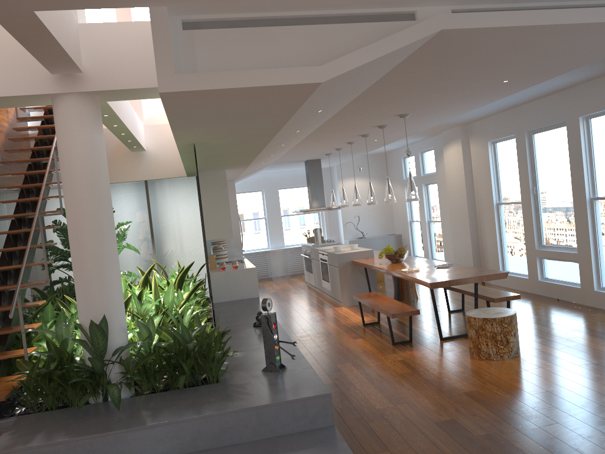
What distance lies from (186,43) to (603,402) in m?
3.65

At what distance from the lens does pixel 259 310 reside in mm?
6645

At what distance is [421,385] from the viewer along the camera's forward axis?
4413 millimetres

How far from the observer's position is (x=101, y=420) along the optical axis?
133 inches

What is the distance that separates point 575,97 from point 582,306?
258 centimetres

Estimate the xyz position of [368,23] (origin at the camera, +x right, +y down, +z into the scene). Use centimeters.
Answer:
(38, -119, 306)

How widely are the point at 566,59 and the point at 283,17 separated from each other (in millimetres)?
2433

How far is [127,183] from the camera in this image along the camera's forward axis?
7.95 meters

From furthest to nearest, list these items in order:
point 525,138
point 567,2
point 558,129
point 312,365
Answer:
point 525,138, point 558,129, point 312,365, point 567,2

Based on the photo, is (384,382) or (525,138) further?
(525,138)

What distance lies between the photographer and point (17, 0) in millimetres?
2469

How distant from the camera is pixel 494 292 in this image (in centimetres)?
605

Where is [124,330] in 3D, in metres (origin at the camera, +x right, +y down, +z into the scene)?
(-1.32, 0.77, 3.89)

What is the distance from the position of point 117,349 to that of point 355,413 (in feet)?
5.94

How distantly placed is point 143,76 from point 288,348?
8.35 feet

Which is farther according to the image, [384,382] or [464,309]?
[464,309]

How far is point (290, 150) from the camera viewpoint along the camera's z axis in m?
8.30

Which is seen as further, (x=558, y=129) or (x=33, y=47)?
(x=558, y=129)

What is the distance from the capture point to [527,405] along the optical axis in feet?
12.4

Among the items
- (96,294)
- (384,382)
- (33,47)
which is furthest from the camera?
(384,382)

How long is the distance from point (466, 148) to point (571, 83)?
290cm

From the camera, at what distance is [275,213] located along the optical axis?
42.2 feet

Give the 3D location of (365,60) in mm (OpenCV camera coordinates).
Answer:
(351, -931, 2923)
